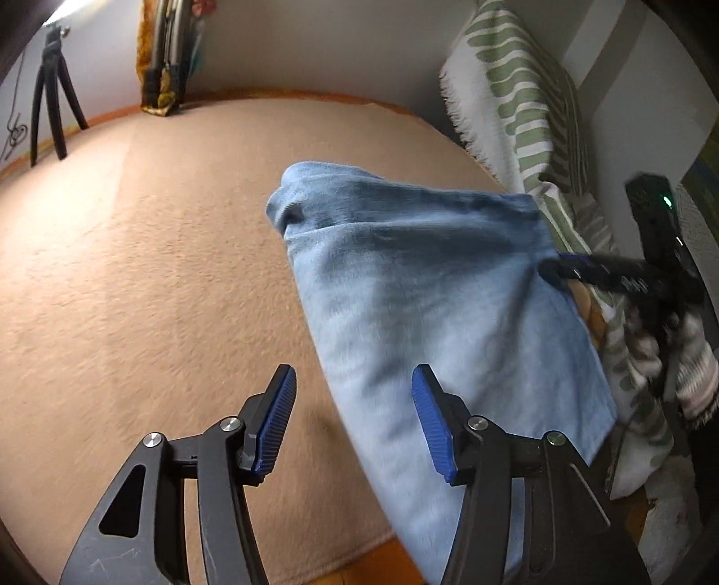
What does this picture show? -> A folded piece of light blue fabric lies on a tan surface in front of a dark gripper with blue finger pads, while a gloved hand holds another gripper device at the right.
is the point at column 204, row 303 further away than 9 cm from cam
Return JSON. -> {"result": true}
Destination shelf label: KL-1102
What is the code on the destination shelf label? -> The destination shelf label code is KL-1102.
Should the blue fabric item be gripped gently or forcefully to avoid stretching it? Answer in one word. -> Gently
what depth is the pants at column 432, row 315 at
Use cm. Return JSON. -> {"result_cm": 15.1}
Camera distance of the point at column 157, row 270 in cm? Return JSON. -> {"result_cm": 12.9}
